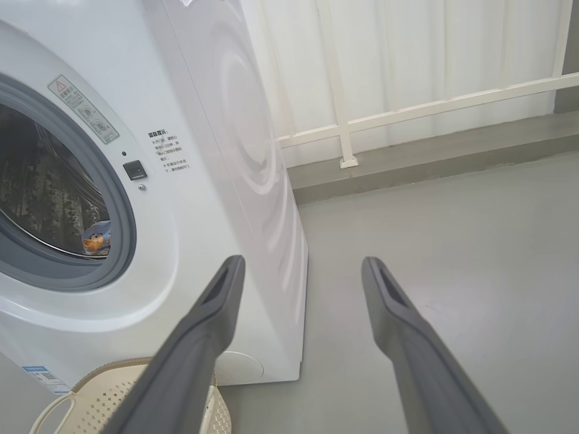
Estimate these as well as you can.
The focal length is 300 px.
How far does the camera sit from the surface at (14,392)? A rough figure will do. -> 73 cm
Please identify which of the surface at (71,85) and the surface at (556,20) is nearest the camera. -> The surface at (71,85)
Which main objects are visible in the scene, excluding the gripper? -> Washing machine, basket and railing
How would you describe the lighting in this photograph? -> The scene is brightly and fairly evenly lit.
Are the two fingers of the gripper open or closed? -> Open
